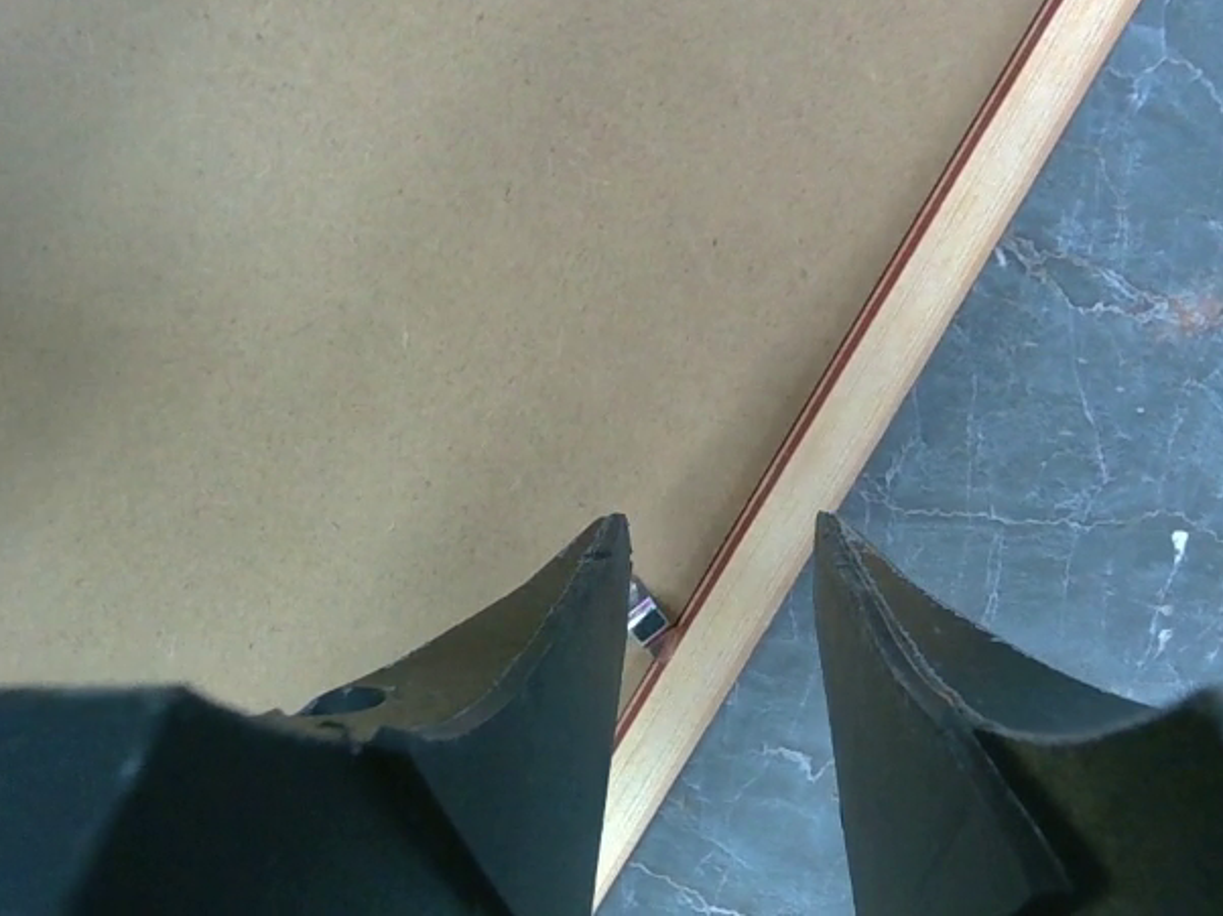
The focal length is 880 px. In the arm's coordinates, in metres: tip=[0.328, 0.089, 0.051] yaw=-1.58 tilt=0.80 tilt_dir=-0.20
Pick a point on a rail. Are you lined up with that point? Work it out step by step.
Rail: pixel (947, 226)
Spot straight below the gripper: (690, 498)
Offset right in the picture ~ 0.053 m
Offset up in the picture ~ 0.056 m
Picture right, in the arm's axes = (cos(yaw), sin(yaw)) = (cos(-1.58), sin(-1.58)) = (-0.009, -1.000)
Picture up, in the arm's axes = (-sin(yaw), cos(yaw)) = (1.000, -0.009)
Move = offset right * picture right + offset up * picture up = 0.053 * (-0.009, -1.000) + 0.056 * (1.000, -0.009) = (0.056, -0.054) m
New position = tip + move = (0.328, 0.089) + (0.056, -0.054) = (0.384, 0.035) m
Length of the move = sqrt(0.056**2 + (-0.054)**2) = 0.078 m
Lined up (within 0.02 m)? 0.078 >= 0.02, so no
